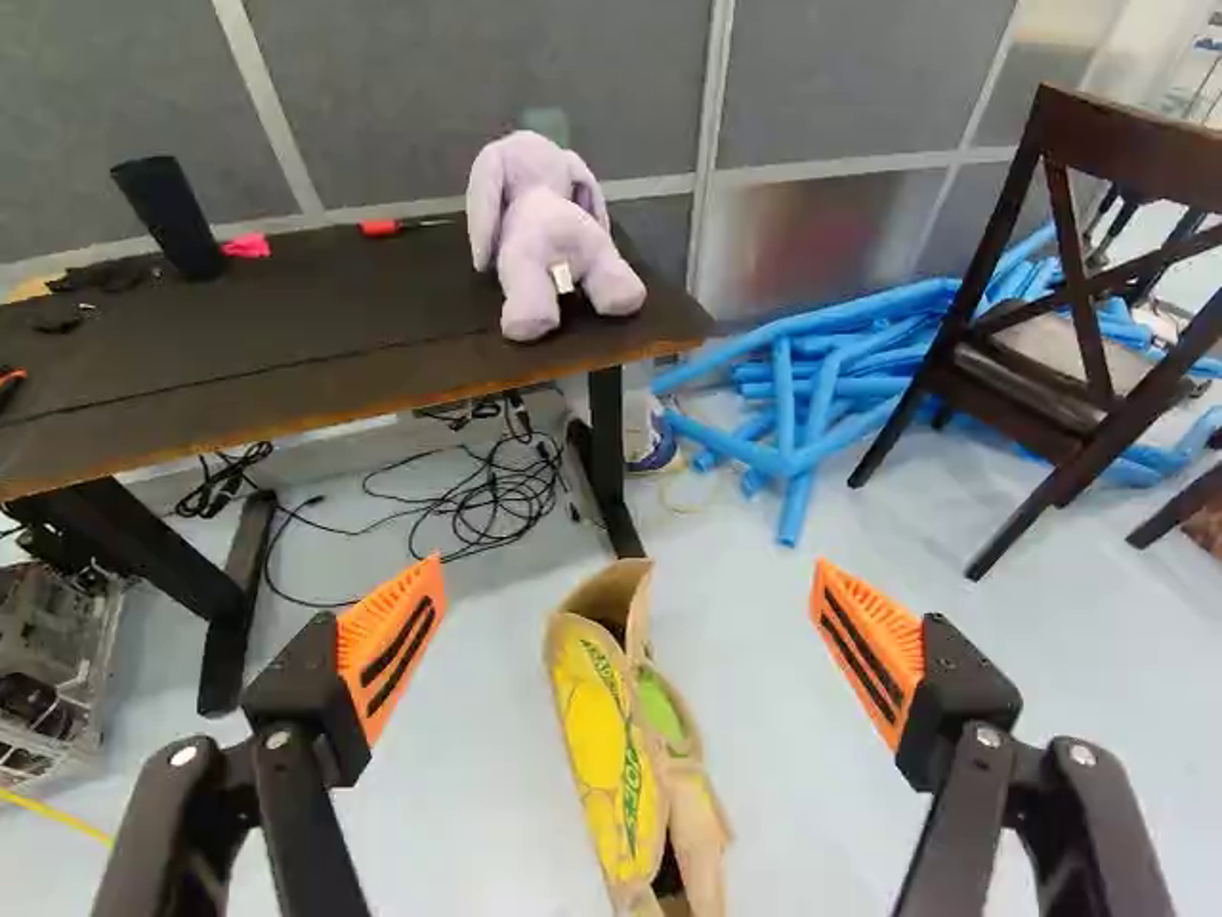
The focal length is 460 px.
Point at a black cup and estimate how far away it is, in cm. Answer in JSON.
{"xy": [174, 213], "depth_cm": 66.1}
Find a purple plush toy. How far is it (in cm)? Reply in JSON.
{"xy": [550, 241], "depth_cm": 56.7}
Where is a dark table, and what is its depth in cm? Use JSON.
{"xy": [287, 369], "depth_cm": 57.1}
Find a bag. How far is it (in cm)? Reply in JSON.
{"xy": [604, 734], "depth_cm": 72.3}
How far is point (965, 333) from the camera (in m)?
0.94
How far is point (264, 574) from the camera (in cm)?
110.2
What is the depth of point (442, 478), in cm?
131.7
